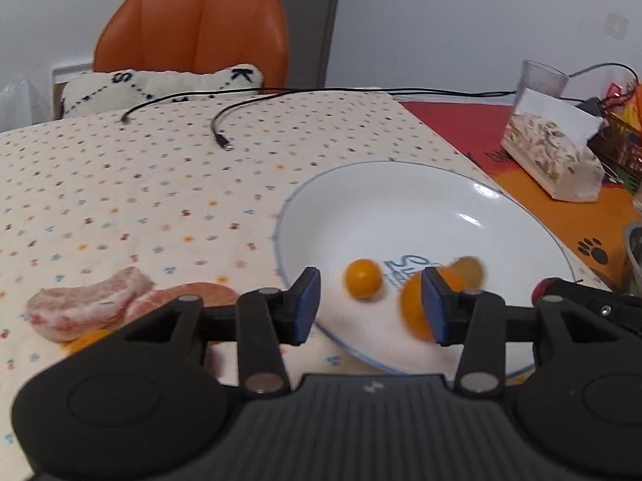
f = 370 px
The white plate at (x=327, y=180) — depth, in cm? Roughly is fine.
~28 cm
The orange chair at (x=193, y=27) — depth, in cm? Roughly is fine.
~72 cm
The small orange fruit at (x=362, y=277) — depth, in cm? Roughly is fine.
~22 cm
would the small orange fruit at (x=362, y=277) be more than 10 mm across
Yes
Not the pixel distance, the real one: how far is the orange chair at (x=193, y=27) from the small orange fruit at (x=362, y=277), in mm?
~782 mm
